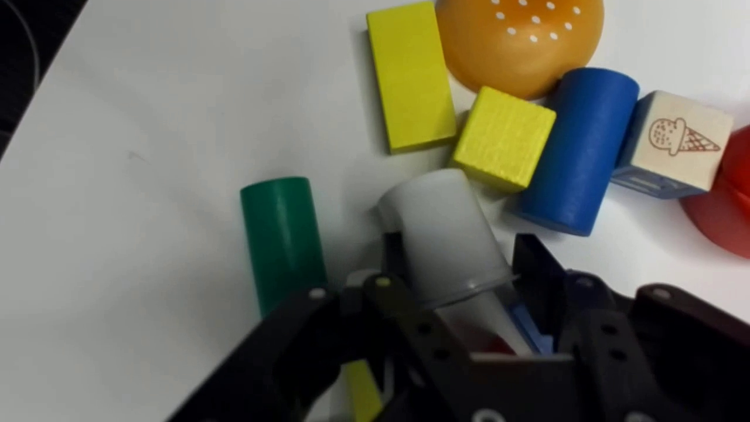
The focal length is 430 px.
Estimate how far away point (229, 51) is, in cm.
19.8
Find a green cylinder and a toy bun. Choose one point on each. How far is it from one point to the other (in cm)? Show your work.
Green cylinder: pixel (281, 240), depth ≈ 16.2 cm
Toy bun: pixel (521, 41), depth ≈ 17.9 cm
Offset across the image ≈ 12.6 cm
Depth offset = 17.9 - 16.2 = 1.7 cm
Total distance = √(offset across the image² + depth offset²) = √(12.6² + 1.7²) = 12.7 cm
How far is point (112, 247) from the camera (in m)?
0.196
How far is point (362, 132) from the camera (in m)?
0.196
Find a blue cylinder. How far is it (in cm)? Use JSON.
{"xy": [577, 153], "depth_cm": 16.8}
